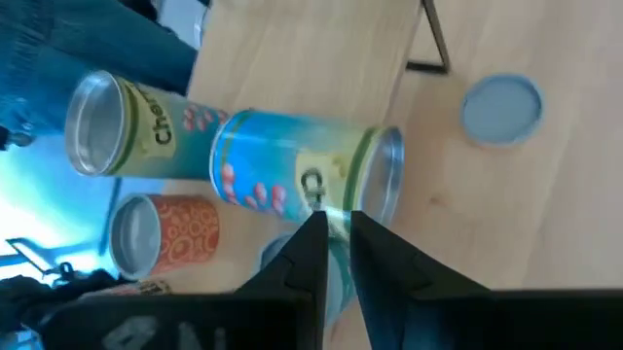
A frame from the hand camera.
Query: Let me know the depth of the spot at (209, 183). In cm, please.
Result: 27.7 cm
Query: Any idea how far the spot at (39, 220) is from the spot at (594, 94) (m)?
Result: 2.908 m
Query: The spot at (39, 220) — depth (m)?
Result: 2.190 m
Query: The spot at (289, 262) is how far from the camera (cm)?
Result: 6.8 cm
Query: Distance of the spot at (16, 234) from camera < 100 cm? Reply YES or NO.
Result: NO
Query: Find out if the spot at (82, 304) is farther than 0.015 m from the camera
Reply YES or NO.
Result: YES
